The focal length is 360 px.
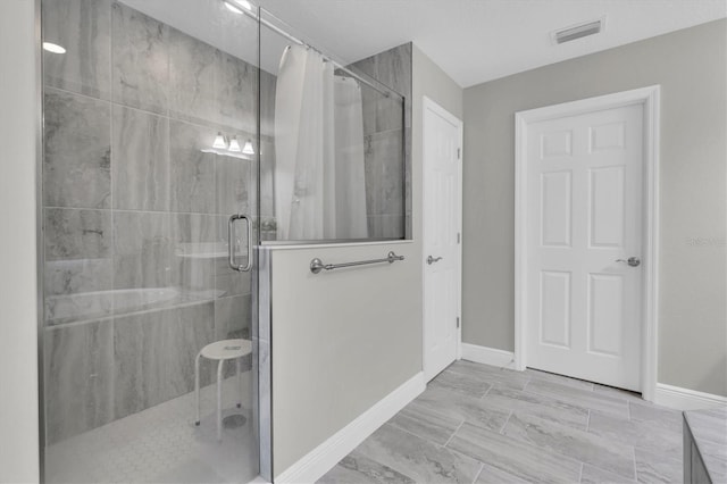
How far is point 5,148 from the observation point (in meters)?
0.90

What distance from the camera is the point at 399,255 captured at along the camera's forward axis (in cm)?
232

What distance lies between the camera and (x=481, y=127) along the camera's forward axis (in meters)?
3.08

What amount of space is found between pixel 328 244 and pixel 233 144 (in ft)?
2.06

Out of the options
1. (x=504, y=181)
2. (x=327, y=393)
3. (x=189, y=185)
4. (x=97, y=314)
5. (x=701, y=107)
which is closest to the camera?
(x=97, y=314)

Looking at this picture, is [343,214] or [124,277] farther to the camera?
[343,214]

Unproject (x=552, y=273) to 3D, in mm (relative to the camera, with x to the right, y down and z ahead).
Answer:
(1489, 246, 2844)

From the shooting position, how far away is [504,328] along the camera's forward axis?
2996 millimetres

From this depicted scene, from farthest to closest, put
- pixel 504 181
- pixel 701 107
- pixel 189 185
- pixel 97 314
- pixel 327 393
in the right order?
1. pixel 504 181
2. pixel 701 107
3. pixel 327 393
4. pixel 189 185
5. pixel 97 314

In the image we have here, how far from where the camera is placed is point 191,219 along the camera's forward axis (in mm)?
1255

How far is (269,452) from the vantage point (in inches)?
58.4

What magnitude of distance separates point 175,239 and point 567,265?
270cm

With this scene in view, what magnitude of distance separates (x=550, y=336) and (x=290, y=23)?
9.56ft

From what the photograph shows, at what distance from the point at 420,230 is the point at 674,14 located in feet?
6.32

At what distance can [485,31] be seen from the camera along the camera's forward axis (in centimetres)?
229

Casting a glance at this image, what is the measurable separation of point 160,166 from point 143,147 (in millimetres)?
73

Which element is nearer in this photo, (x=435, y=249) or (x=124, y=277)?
(x=124, y=277)

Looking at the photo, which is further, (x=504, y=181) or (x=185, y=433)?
(x=504, y=181)

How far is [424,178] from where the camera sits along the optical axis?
2568mm

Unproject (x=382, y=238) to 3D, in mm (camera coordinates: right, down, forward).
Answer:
(119, -25, 2291)

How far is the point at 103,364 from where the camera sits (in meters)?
1.06

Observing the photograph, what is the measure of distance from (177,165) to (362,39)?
5.56 ft

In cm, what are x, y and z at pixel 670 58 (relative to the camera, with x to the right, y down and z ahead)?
(197, -118, 232)
